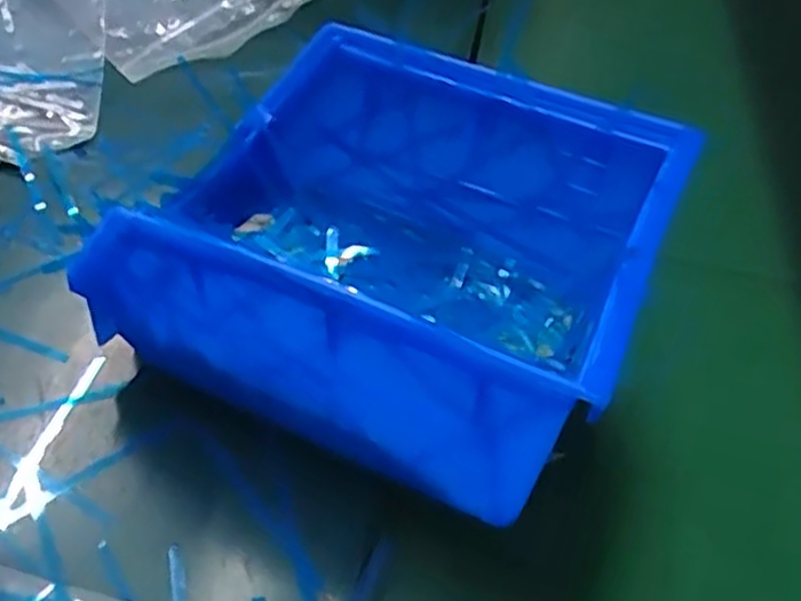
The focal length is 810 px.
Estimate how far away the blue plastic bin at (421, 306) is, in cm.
23.0
